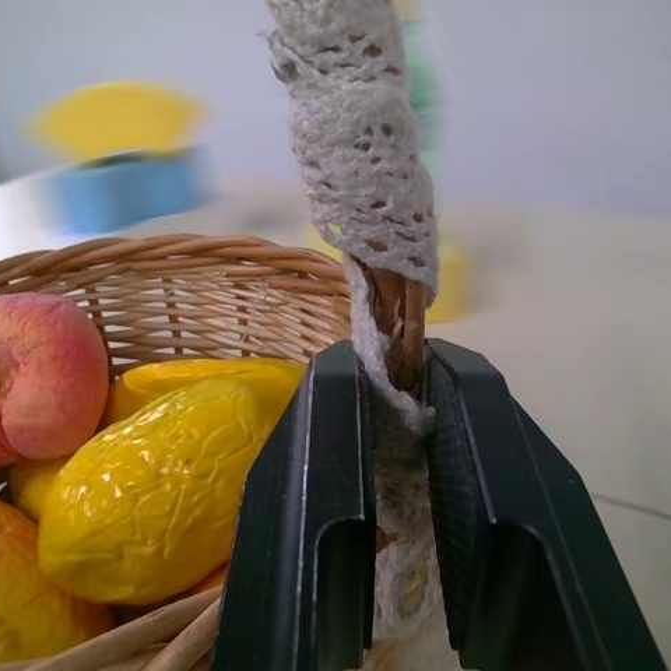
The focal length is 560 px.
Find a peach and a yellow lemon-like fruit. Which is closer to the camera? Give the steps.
Peach: pixel (11, 387), depth ≈ 18.0 cm
Yellow lemon-like fruit: pixel (139, 517), depth ≈ 13.8 cm
Depths: 13.8 < 18.0
Answer: yellow lemon-like fruit
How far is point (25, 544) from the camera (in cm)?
15.9
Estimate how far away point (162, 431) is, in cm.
15.3
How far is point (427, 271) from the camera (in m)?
0.081
